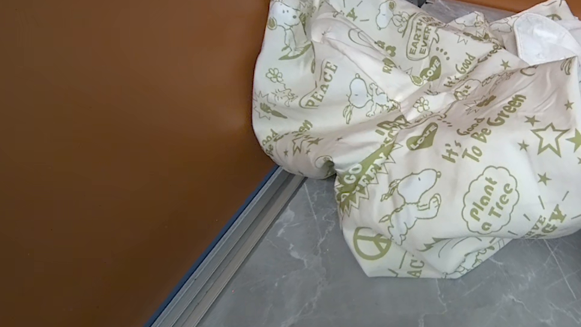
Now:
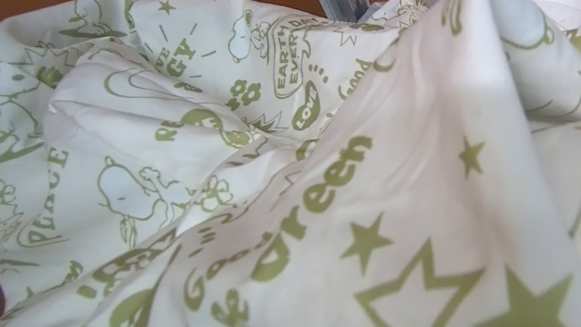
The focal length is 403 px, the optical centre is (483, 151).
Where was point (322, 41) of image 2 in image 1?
[446, 36]
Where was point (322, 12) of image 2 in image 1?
out of view
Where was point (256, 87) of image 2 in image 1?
[392, 48]
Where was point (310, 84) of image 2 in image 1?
[435, 57]
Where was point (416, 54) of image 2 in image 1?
[547, 75]
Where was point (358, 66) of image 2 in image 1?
[467, 57]
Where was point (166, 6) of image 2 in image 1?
out of view
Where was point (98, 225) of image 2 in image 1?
[342, 105]
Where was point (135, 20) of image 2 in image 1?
out of view
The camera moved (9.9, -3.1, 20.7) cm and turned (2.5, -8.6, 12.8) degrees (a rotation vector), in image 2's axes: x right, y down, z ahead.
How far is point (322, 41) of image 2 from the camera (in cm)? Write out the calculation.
Match in image 1: (446, 36)
Lens distortion: small, but non-square pixels can throw off triangulation
Estimated depth ≈ 24.2 cm
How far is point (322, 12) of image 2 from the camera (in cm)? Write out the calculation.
Match in image 1: out of view, so can't triangulate
Estimated depth ≈ 47.9 cm
